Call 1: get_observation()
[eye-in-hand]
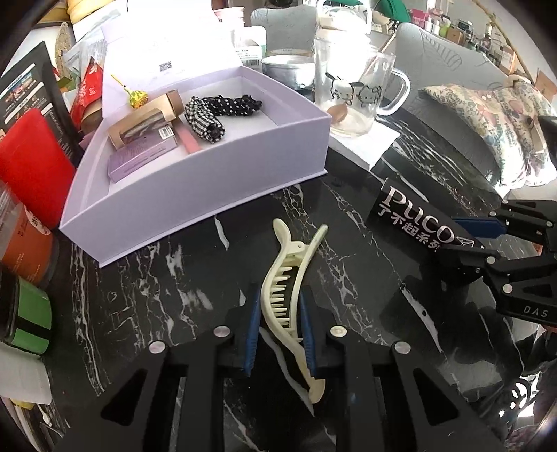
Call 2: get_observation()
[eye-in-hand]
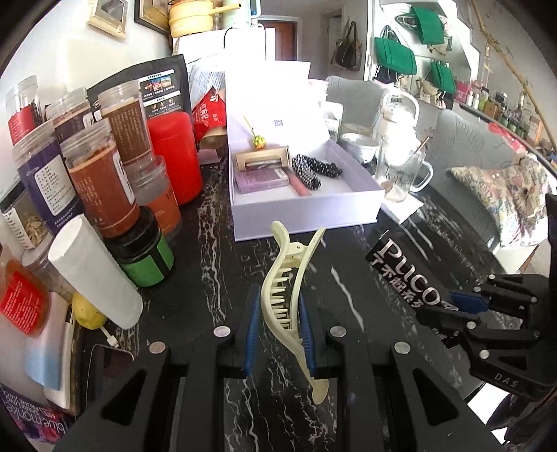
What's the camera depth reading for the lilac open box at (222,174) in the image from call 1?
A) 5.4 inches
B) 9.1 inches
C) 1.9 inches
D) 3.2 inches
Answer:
A) 5.4 inches
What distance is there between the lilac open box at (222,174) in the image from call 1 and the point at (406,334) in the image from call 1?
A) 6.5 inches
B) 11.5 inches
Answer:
A) 6.5 inches
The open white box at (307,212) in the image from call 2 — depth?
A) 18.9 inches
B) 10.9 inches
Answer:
B) 10.9 inches
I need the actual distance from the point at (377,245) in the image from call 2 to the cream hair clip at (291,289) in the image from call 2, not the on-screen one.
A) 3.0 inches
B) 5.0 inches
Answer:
A) 3.0 inches
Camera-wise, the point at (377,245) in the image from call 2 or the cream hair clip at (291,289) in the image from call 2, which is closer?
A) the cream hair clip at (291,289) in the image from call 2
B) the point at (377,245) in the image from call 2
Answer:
A) the cream hair clip at (291,289) in the image from call 2
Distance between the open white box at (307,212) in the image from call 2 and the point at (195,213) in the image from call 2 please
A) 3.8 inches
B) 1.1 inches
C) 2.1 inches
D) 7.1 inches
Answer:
D) 7.1 inches
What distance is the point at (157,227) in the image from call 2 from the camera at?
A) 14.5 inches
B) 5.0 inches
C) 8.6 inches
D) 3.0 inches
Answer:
C) 8.6 inches
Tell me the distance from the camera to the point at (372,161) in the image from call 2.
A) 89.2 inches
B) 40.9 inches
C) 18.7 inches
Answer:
C) 18.7 inches
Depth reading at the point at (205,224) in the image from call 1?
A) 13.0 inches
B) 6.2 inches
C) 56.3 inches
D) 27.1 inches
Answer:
B) 6.2 inches
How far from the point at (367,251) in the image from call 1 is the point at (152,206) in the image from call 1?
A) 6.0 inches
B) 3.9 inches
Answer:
A) 6.0 inches
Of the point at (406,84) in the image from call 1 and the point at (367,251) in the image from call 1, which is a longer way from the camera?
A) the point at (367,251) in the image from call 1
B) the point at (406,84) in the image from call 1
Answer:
B) the point at (406,84) in the image from call 1
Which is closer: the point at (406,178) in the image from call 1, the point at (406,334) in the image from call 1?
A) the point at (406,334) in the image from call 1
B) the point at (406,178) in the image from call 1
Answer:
A) the point at (406,334) in the image from call 1
